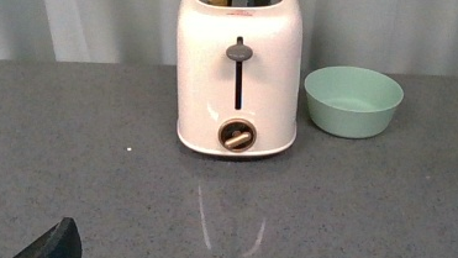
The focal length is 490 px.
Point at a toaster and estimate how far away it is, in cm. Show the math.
Position in the image: (241, 48)
Edges: (177, 61), (299, 61)
Apparent size = 299 - 177 = 122 px
Real size: about 12.2 cm
Distance from the camera = focal length * real size / apparent size = 490 * 12.2 / 122 = 49.0 cm
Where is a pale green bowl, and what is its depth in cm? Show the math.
Position in the image: (353, 100)
Edges: (308, 102), (400, 102)
Apparent size = 400 - 308 = 92 px
Real size: about 11.5 cm
Distance from the camera = focal length * real size / apparent size = 490 * 11.5 / 92 = 61.2 cm
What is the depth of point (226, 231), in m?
0.45
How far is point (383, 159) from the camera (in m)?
0.56
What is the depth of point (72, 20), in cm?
72.6
